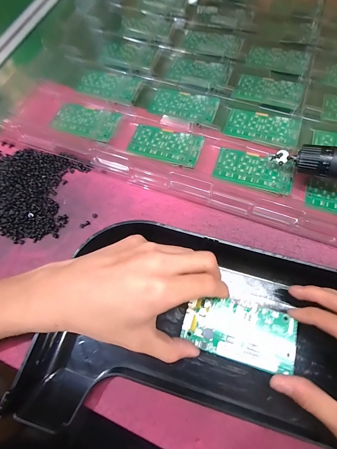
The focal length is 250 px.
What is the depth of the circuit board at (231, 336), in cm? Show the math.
Endpoints: (185, 312), (296, 349)
Physical size ≈ 10.2 cm
Size in the image = √((296 − 185)² + (349 − 312)²) = 117 px
Depth = focal length × physical size / size in the image = 250 × 10.2 / 117 = 21.8 cm
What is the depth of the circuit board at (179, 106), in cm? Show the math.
Endpoints: (151, 100), (216, 112)
Physical size ≈ 9.2 cm
Size in the image = √((216 − 151)² + (112 − 100)²) = 66 px
Depth = focal length × physical size / size in the image = 250 × 9.2 / 66 = 34.8 cm
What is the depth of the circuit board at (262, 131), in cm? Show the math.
Endpoints: (225, 122), (299, 135)
Physical size ≈ 9.9 cm
Size in the image = √((299 − 225)² + (135 − 122)²) = 75 px
Depth = focal length × physical size / size in the image = 250 × 9.9 / 75 = 33.0 cm
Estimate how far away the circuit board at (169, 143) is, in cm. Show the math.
Endpoints: (132, 136), (199, 153)
Physical size ≈ 9.0 cm
Size in the image = √((199 − 132)² + (153 − 136)²) = 69 px
Depth = focal length × physical size / size in the image = 250 × 9.0 / 69 = 32.6 cm
